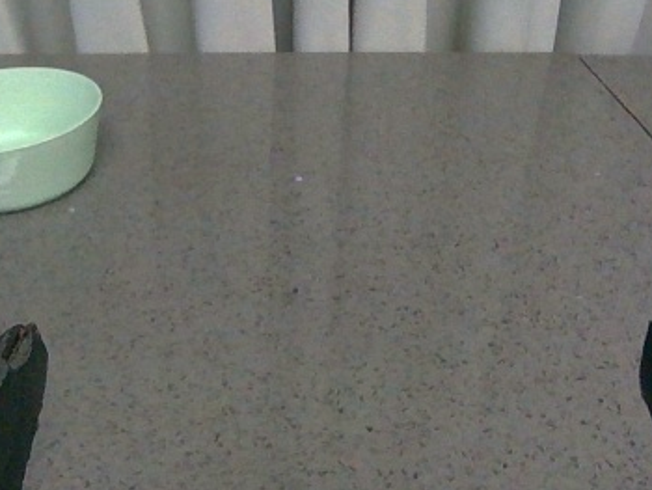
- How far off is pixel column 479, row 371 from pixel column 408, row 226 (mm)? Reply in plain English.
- Between pixel column 408, row 226 and pixel column 479, row 371, the distance is 109mm.
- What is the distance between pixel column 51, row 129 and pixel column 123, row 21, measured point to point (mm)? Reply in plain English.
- Going straight from pixel column 51, row 129 to pixel column 123, row 21 covers 170mm.
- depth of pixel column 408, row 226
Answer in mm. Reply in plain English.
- Measured from the camera, pixel column 408, row 226 is 409mm away.
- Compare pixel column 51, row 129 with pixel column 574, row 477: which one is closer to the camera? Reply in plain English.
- Of pixel column 574, row 477 and pixel column 51, row 129, the one nearer the lens is pixel column 574, row 477.
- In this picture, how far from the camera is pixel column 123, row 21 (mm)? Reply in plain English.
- Looking through the camera, pixel column 123, row 21 is about 595mm away.
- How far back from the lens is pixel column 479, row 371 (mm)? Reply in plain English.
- The photo places pixel column 479, row 371 at a depth of 322mm.
